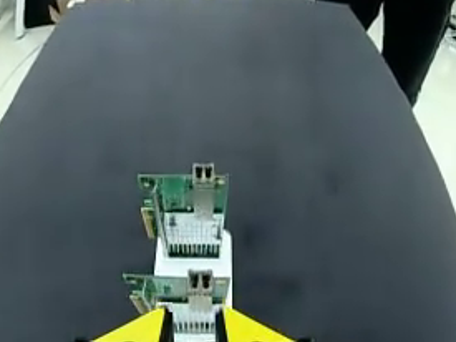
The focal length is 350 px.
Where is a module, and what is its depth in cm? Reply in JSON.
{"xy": [183, 205], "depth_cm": 26.8}
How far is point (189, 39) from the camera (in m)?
0.603
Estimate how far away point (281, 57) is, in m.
0.567
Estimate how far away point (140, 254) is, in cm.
36.7
